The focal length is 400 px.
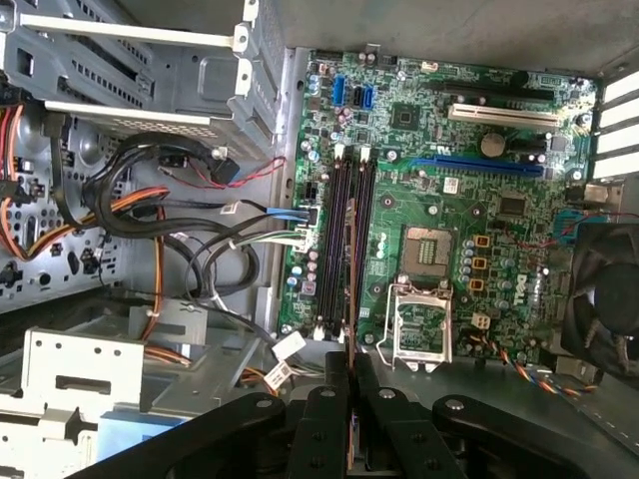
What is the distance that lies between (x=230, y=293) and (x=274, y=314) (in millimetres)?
43

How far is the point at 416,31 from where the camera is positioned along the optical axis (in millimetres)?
284

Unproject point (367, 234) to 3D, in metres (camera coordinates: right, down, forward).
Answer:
(0.039, -0.008, 0.326)

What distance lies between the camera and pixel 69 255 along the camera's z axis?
279 mm

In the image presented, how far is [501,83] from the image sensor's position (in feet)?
1.059

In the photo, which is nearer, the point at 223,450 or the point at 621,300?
the point at 223,450

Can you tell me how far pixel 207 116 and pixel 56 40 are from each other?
0.135 meters

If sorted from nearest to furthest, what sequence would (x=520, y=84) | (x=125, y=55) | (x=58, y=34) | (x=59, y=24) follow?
(x=59, y=24) → (x=58, y=34) → (x=125, y=55) → (x=520, y=84)

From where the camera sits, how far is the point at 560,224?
1.078ft

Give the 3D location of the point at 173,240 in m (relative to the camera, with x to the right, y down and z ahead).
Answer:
(-0.117, -0.002, 0.313)

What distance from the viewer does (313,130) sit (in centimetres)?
32.8

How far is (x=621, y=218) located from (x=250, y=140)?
0.271 meters

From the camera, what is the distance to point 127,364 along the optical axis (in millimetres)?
194

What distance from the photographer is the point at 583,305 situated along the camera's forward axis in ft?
0.879

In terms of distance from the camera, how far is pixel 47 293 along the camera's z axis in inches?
10.31

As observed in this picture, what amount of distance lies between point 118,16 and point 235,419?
30.0 cm

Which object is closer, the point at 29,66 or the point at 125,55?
the point at 29,66

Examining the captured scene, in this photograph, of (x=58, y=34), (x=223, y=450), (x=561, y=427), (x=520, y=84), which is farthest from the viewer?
(x=520, y=84)

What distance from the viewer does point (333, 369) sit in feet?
0.465

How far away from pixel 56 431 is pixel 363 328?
0.733ft

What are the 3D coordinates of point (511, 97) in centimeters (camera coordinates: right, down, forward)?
(15.5, -11.9, 31.7)

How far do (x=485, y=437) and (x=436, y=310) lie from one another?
245 mm

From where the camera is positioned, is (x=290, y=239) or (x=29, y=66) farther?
(x=290, y=239)
